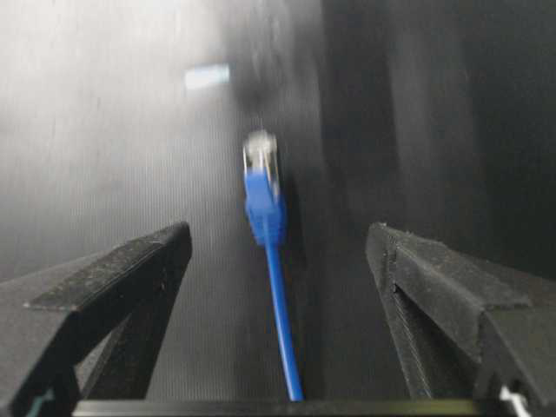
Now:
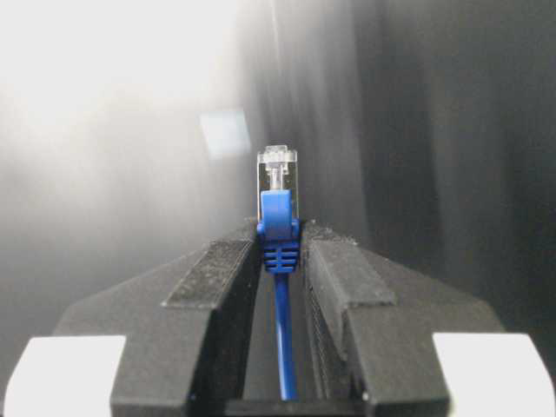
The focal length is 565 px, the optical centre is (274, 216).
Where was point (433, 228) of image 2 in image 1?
[436, 129]
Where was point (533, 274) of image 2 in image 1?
[548, 174]
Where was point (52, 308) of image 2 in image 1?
[22, 227]
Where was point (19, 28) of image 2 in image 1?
out of view
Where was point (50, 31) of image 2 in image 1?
out of view
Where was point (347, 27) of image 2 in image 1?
out of view
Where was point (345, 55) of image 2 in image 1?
out of view
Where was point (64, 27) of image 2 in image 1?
out of view
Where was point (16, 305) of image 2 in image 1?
out of view
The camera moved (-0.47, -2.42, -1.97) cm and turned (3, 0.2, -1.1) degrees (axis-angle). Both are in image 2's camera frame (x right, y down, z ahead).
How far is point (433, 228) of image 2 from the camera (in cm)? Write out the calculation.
Match in image 1: (436, 129)
Lens distortion: small
Corrected for the turn = (436, 129) rotated by (-3, -0.2, 1.1) degrees = (434, 162)
Shift in y = 162 - 228 = -66 px
Pixels from centre = 162 - 216 = -54 px
Depth = (focal length * move down - pixels from centre * move ahead) / shift = (565 * (-2.42) - (-54) * (-1.97)) / (-66) = (-1367.3 - 106.38) / (-66) = -1473.68 / (-66) = 22.3 cm
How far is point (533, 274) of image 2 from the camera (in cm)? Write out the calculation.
Match in image 1: (548, 174)
Lens distortion: small
Corrected for the turn = (548, 174) rotated by (-3, -0.2, 1.1) degrees = (545, 209)
Shift in y = 209 - 274 = -65 px
Pixels from centre = 209 - 216 = -7 px
Depth = (focal length * move down - pixels from centre * move ahead) / shift = (565 * (-2.42) - (-7) * (-1.97)) / (-65) = (-1367.3 - 13.79) / (-65) = -1381.09 / (-65) = 21.2 cm
